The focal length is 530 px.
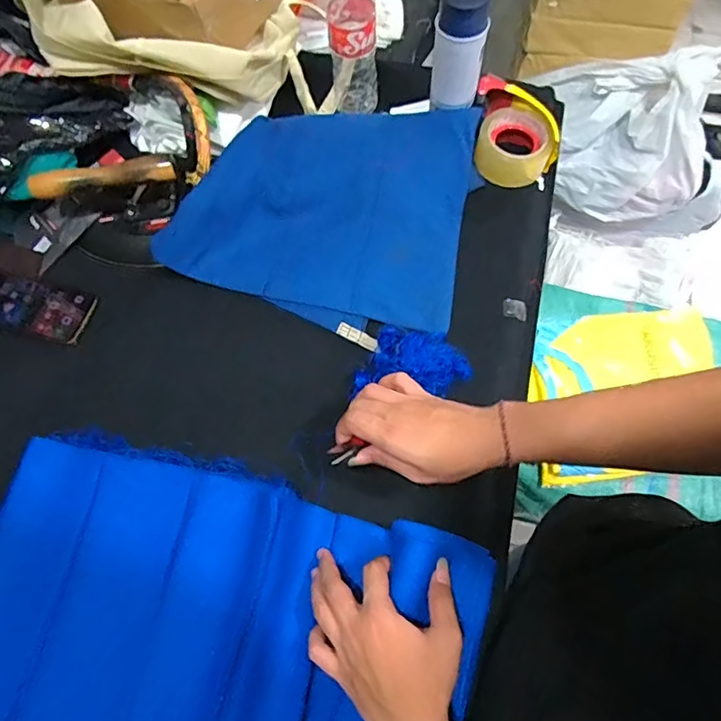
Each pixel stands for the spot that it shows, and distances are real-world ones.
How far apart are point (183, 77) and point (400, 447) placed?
1.779 feet

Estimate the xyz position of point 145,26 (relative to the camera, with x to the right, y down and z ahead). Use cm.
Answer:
(-26.2, -40.7, 65.2)

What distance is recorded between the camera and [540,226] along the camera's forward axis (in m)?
0.763

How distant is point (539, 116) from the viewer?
731 mm

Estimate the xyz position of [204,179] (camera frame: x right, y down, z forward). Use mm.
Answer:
(-200, -232, 686)

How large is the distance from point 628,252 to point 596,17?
1.725ft

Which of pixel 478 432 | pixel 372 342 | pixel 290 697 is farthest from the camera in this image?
pixel 372 342

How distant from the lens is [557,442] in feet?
1.424

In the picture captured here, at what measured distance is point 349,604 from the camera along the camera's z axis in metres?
0.463

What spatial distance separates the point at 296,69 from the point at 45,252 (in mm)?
420

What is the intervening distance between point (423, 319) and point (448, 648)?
0.362m

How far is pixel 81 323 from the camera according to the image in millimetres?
679

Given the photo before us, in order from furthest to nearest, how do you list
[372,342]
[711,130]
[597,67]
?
[711,130], [597,67], [372,342]

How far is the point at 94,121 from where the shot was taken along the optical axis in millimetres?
738

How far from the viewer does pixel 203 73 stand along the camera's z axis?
2.189 ft

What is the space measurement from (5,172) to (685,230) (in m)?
1.507

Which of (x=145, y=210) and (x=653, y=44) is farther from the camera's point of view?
(x=653, y=44)

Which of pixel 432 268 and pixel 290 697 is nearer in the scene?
pixel 290 697

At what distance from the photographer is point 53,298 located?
2.253 feet

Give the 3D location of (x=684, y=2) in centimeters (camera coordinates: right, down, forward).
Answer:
(67.5, -74.7, 111.5)

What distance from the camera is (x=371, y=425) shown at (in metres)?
0.479

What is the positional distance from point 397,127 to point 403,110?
0.076m

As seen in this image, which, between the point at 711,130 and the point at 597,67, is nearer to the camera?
the point at 597,67
